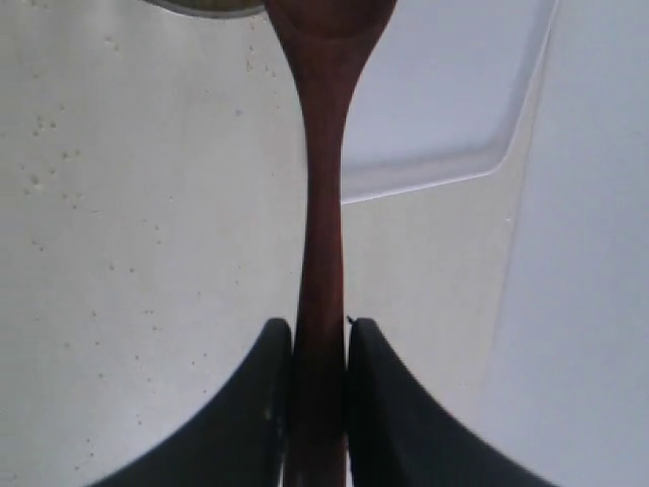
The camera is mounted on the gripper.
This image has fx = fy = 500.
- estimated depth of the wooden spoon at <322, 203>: 0.107 meters.
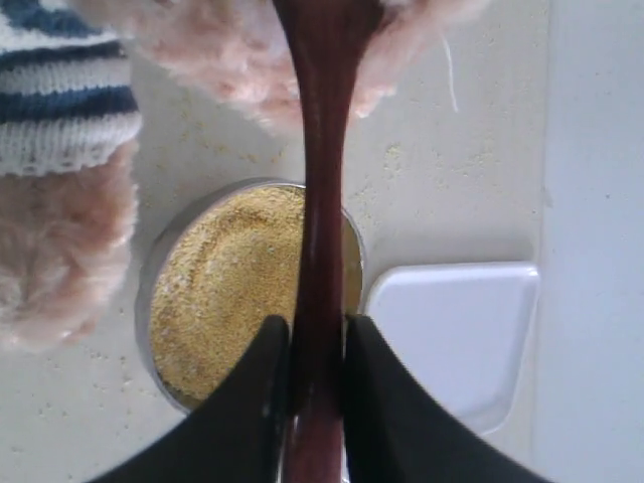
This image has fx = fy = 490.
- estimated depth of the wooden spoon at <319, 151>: 0.110 meters.
